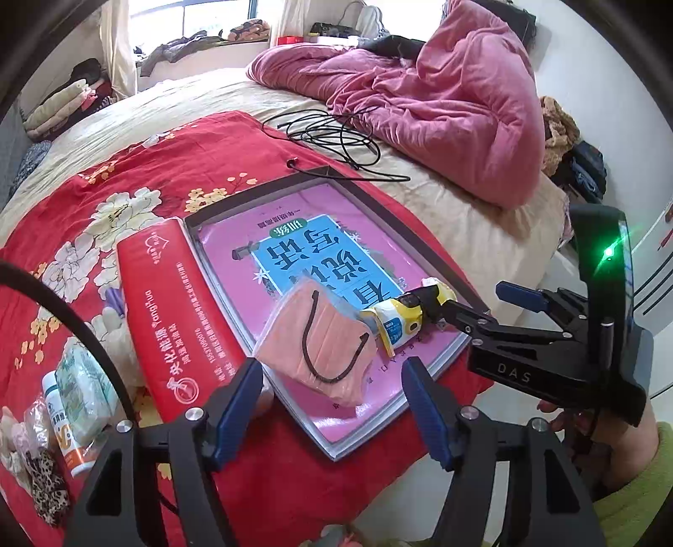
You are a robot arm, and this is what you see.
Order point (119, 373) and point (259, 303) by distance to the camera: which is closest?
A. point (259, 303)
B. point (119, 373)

B

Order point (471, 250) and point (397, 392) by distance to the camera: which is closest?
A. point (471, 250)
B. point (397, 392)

B

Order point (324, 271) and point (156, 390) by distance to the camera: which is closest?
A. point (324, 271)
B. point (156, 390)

B

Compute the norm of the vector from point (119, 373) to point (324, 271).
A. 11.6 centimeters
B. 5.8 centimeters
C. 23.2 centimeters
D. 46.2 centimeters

C

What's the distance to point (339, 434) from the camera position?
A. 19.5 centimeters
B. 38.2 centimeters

A

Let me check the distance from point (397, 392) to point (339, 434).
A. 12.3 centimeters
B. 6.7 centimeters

B

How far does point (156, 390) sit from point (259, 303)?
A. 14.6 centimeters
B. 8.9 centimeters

A

